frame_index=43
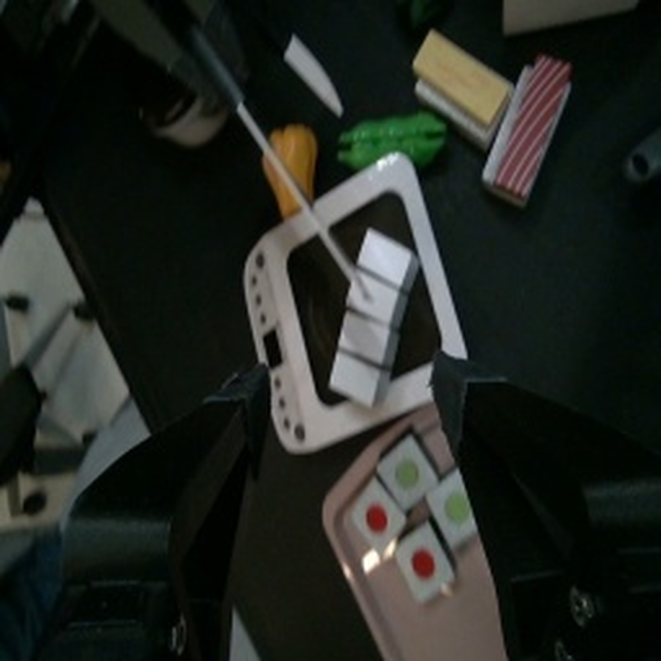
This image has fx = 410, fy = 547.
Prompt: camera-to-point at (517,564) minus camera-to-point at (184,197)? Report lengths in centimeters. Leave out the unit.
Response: -34.3

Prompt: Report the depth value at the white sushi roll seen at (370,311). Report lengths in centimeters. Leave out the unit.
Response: 29.8

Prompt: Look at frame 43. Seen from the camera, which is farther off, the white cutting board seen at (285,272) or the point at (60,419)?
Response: point at (60,419)

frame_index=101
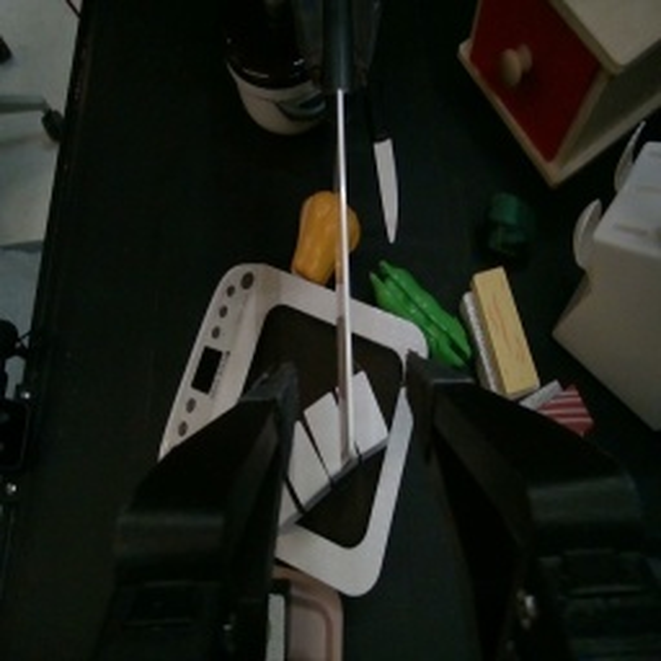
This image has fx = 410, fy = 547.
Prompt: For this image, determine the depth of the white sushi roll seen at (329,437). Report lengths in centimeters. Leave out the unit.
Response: 25.7

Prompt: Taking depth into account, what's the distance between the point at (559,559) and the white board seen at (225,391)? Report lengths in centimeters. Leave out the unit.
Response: 26.1

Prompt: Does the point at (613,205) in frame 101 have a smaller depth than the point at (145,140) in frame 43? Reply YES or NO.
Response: YES

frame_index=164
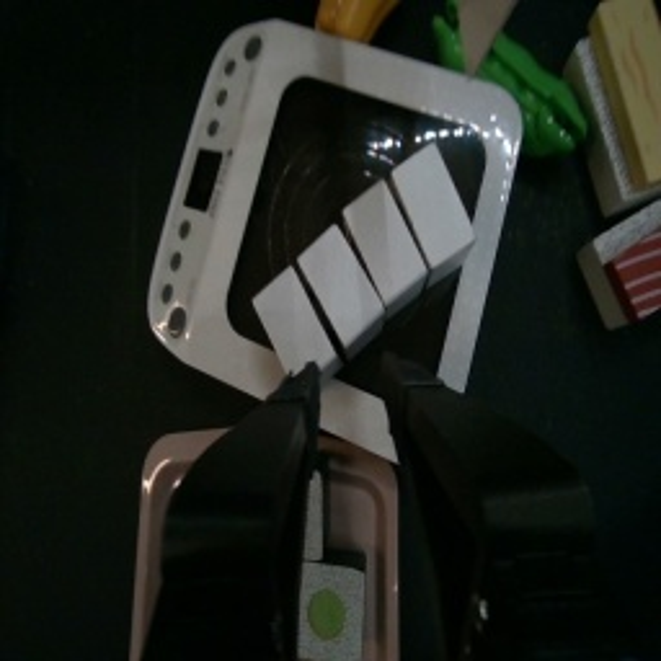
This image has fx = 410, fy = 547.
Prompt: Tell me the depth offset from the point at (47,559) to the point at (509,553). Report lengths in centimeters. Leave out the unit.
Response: -16.9

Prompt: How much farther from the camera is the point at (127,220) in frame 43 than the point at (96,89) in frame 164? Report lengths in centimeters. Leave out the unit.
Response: 20.7

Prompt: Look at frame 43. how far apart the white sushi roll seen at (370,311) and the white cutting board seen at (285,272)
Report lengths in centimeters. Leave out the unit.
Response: 9.8

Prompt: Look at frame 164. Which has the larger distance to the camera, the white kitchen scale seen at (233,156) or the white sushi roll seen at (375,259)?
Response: white kitchen scale

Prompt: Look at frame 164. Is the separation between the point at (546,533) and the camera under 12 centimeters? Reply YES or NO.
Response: YES

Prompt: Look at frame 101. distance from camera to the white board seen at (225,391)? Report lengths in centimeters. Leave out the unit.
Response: 30.3

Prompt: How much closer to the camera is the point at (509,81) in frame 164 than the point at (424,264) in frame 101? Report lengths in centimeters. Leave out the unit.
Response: 14.0

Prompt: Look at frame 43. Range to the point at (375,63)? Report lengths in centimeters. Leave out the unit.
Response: 36.7

